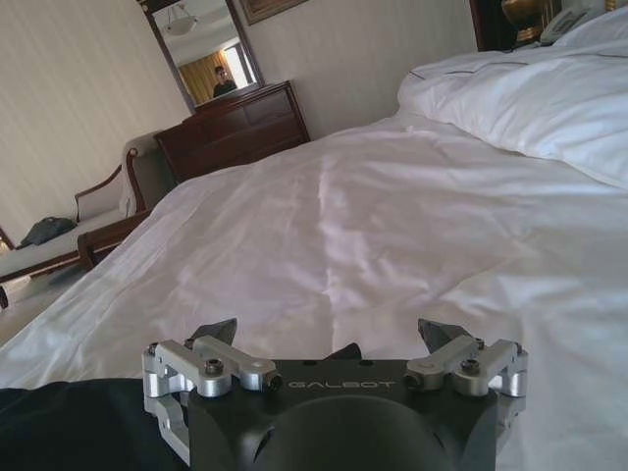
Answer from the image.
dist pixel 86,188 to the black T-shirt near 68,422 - 3801 millimetres
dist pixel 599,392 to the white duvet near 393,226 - 363 millimetres
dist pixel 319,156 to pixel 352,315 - 880 millimetres
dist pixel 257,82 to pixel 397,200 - 2918 millimetres
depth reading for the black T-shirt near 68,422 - 430 millimetres
